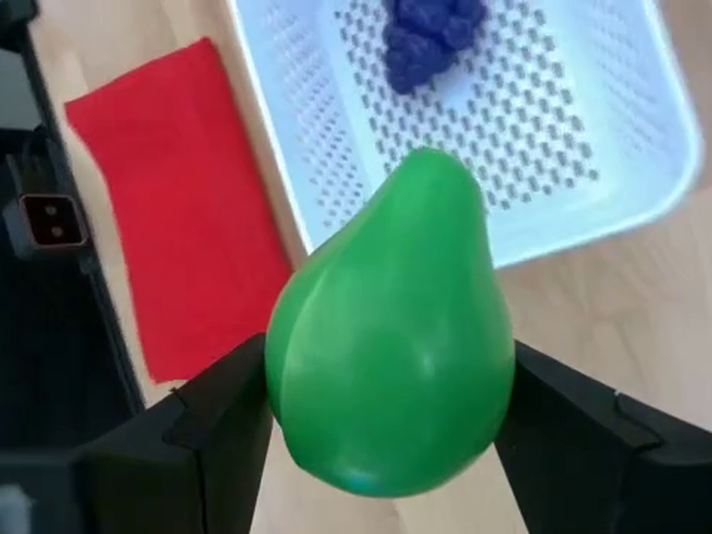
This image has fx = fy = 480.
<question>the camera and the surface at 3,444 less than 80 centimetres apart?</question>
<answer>yes</answer>
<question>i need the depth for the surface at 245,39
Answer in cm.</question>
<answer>21.3</answer>
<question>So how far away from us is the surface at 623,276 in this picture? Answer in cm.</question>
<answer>25.0</answer>
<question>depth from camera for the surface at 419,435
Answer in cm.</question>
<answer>7.4</answer>
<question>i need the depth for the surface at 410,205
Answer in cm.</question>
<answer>8.1</answer>
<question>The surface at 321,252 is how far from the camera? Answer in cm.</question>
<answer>8.8</answer>
